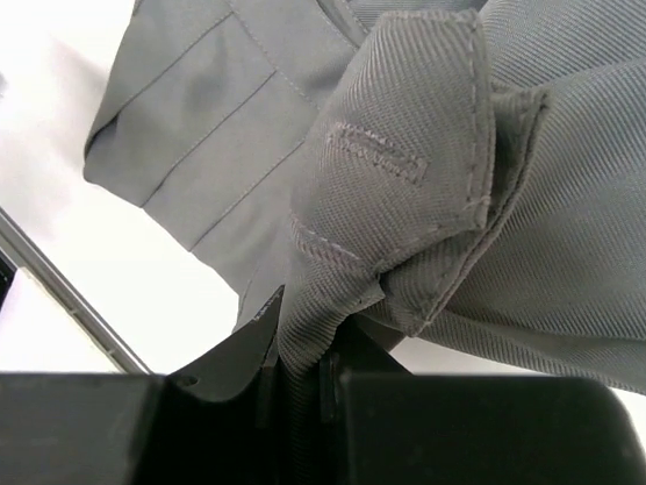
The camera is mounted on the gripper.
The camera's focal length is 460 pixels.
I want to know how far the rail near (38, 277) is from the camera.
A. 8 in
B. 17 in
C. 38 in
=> B
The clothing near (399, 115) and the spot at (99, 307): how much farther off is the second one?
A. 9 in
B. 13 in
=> B
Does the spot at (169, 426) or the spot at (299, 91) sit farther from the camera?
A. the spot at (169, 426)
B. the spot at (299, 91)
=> B
